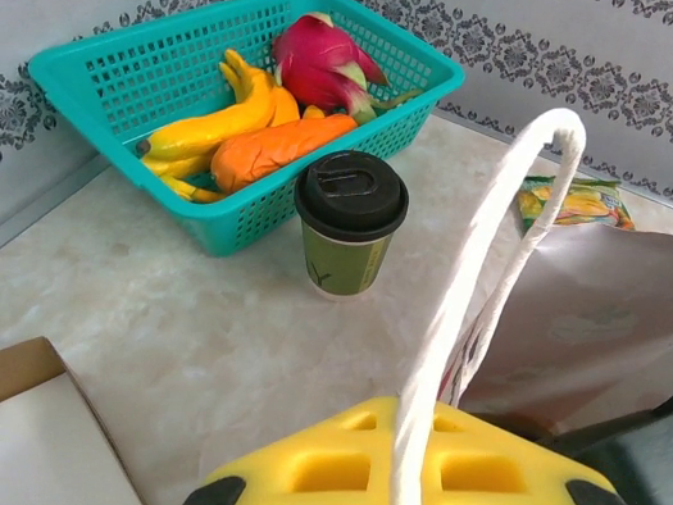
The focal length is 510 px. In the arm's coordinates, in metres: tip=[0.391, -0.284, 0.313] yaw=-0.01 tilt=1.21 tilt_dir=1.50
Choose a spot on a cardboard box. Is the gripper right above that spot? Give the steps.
Cardboard box: at (67, 492)
Going straight down, the gripper lands at: (406, 425)
Error right in the picture ~ -0.171 m
Error up in the picture ~ 0.058 m (as if seen from straight overhead; perspective puts the point's pixel below the landing spot)
Picture right, in the arm's axes = (cos(yaw), sin(yaw)) = (cos(-0.01), sin(-0.01)) = (1.000, -0.010)
Picture up, in the arm's axes = (-sin(yaw), cos(yaw)) = (0.010, 1.000)
Move = error right * picture right + error up * picture up = -0.171 * (1.000, -0.010) + 0.058 * (0.010, 1.000) = (-0.170, 0.060) m
New position = tip + move = (0.391, -0.284) + (-0.170, 0.060) = (0.221, -0.224) m
Length of the move = sqrt((-0.170)**2 + 0.060**2) = 0.180 m
Lined up (within 0.02 m)? 0.180 >= 0.02, so no
